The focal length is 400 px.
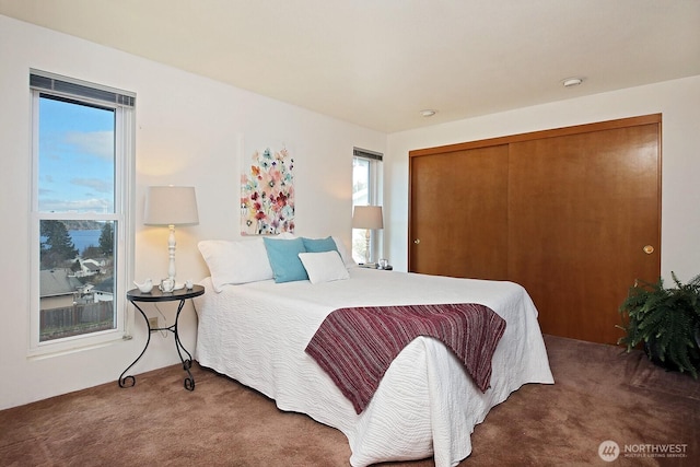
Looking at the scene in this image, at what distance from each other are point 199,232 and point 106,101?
1121 millimetres

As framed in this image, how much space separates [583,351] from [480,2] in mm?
2932

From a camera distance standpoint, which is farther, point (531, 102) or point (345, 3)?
point (531, 102)

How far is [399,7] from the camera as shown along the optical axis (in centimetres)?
220

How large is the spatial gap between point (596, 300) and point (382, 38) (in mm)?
3032

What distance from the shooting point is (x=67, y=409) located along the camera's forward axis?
2326 millimetres

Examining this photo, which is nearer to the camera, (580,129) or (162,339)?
(162,339)

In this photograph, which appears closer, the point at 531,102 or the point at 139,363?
the point at 139,363

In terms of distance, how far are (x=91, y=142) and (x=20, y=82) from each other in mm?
503

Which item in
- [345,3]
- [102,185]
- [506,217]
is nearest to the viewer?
[345,3]

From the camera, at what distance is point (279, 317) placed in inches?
93.9

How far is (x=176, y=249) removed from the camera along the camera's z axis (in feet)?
10.1

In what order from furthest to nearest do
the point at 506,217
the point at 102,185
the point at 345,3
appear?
the point at 506,217 → the point at 102,185 → the point at 345,3

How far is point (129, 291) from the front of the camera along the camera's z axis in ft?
8.71

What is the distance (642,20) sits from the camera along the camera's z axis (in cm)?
231

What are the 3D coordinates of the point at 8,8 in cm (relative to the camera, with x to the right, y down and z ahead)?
(-192, -127, 222)

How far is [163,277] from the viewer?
3012 millimetres

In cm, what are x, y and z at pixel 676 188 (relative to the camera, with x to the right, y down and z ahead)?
(270, -37, 327)

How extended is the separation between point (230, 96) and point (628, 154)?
11.6 ft

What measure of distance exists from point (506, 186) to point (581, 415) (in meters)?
2.55

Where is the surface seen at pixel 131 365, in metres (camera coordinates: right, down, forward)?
(-1.53, 0.93, 2.77)

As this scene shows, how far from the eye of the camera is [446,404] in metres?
1.75

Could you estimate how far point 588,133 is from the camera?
3.71m
